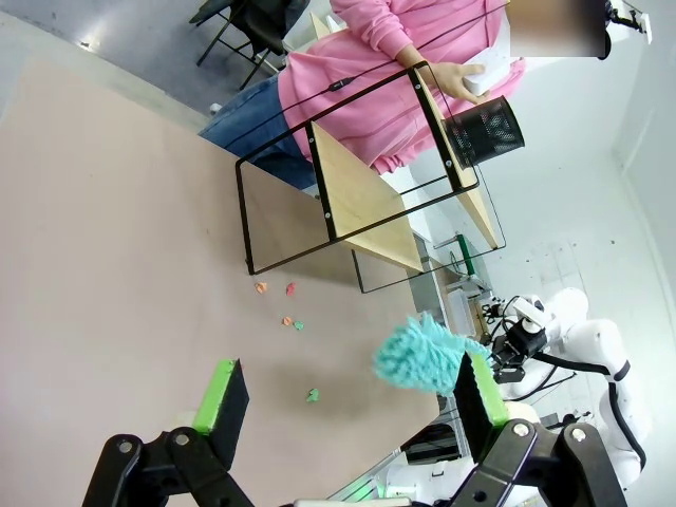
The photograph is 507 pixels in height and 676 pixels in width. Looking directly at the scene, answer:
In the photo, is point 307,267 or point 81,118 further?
point 307,267

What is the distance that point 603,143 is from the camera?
301.5 cm

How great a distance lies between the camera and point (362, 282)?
0.948m

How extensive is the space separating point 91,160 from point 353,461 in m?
0.621

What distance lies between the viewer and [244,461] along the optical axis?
1.371 ft

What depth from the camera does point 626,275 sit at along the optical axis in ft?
9.238

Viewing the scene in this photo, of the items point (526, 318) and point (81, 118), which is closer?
point (81, 118)

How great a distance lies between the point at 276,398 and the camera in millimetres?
512

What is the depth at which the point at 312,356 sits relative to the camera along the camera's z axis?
24.90 inches

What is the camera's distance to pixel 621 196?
300.5 cm

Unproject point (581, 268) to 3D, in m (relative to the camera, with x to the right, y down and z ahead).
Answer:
(2.178, -0.035, 3.069)

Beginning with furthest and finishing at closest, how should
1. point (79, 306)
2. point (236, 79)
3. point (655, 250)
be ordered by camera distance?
point (655, 250) → point (236, 79) → point (79, 306)

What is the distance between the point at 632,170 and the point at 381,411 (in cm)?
368.9

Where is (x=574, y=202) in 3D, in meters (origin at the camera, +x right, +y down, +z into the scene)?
(2.243, -0.691, 3.250)

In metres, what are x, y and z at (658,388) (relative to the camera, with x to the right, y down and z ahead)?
(2.720, 1.005, 2.408)

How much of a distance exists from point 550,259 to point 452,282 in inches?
62.66

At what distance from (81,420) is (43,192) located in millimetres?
220

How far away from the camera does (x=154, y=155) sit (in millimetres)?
448

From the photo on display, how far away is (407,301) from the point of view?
1219 mm

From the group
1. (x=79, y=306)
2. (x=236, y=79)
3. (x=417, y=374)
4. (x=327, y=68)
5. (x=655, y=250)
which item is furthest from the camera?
(x=655, y=250)

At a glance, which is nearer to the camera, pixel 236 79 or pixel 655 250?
pixel 236 79

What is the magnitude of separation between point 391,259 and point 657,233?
3429 mm

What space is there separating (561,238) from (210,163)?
3.515 metres
